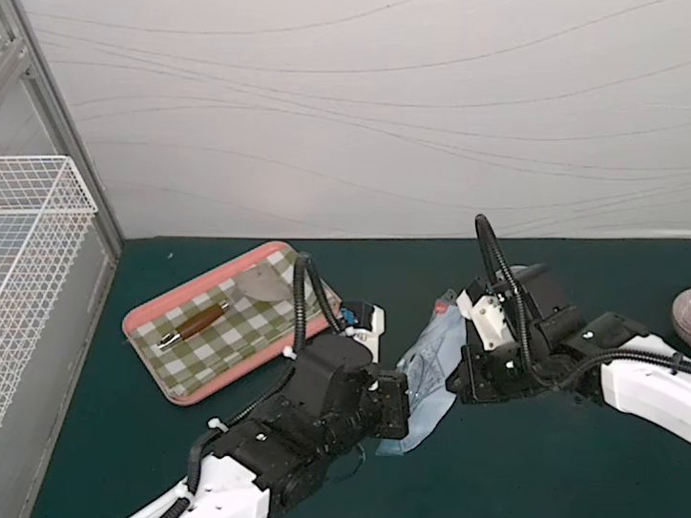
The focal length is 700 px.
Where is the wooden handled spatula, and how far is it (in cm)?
(261, 280), 115.7 cm
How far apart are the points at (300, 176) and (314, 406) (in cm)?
63.0
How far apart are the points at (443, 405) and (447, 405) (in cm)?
1.3
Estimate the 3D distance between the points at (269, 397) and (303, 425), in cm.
4.3
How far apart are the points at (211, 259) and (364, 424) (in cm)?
63.0
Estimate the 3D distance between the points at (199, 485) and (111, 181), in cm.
79.1
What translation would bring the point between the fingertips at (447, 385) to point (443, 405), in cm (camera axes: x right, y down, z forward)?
-0.5, 2.4, -1.1
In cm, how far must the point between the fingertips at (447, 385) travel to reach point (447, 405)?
3.2
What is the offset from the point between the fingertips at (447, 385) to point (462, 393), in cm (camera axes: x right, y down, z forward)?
1.4, -0.2, -9.5
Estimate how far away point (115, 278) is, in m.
1.184
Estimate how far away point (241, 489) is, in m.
0.552
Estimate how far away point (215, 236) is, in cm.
123.9
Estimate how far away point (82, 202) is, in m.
0.797
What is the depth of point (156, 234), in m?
1.264
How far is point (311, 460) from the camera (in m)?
0.603
